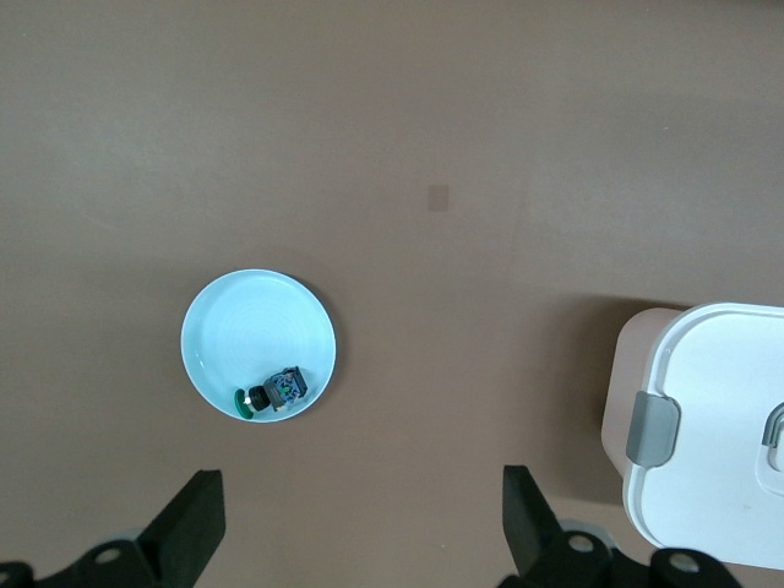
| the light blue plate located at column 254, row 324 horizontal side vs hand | left |
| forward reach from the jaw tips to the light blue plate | 16 in |
